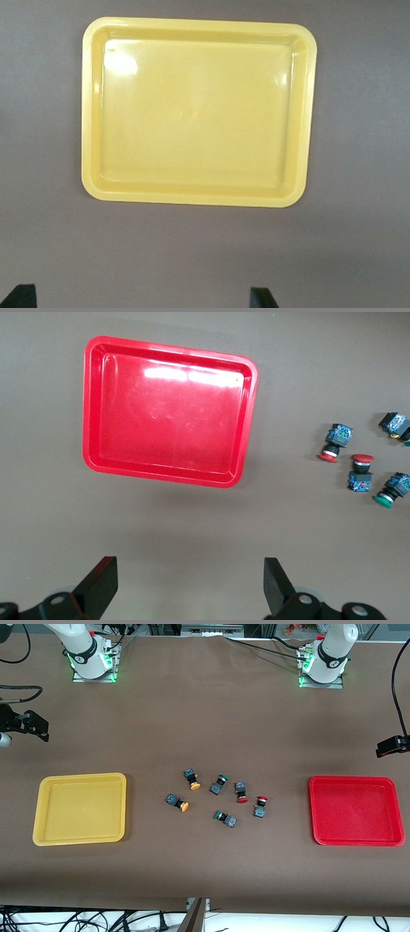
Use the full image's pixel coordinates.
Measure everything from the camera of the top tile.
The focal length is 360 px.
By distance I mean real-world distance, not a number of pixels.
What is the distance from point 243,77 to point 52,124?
30.0 cm

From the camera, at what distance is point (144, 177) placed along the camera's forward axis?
562mm

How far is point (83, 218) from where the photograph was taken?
0.559 metres

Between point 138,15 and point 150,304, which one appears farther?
point 150,304

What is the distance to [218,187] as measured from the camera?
574 millimetres

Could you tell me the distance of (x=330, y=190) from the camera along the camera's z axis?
0.588 m

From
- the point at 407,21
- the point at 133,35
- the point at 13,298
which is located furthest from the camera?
the point at 407,21

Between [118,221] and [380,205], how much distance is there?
41.4 centimetres

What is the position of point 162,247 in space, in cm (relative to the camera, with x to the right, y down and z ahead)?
(-6.8, 14.9, 57.4)

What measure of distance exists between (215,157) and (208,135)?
0.036 metres

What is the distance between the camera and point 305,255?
59.4cm

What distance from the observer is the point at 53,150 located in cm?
54.6

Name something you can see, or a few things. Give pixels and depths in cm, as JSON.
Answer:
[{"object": "yellow tray", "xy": [197, 111], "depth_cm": 55.9}]

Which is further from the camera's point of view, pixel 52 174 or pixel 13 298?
pixel 52 174

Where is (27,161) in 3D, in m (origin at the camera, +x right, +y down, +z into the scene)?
(-0.278, 0.012, 0.544)

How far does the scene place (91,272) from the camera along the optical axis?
56.8 centimetres

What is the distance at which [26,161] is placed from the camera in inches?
21.41

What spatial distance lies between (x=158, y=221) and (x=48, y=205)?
0.178 metres
